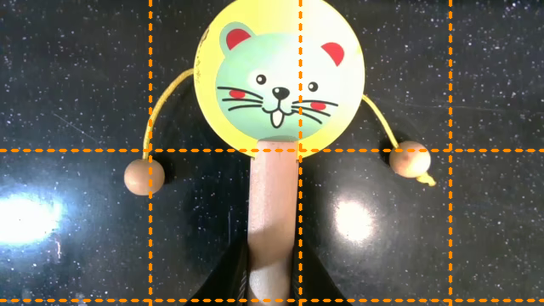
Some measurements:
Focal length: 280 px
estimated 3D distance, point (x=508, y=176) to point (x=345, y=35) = 8 cm
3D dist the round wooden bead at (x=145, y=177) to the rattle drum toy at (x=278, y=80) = 5 cm
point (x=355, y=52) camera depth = 7 cm
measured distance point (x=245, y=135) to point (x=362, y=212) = 5 cm
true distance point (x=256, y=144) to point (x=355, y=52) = 4 cm
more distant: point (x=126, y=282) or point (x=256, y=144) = point (x=126, y=282)
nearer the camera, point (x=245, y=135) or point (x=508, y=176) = point (x=245, y=135)
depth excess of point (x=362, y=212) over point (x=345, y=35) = 3 cm
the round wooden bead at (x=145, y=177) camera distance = 9 cm
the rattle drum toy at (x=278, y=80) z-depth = 7 cm
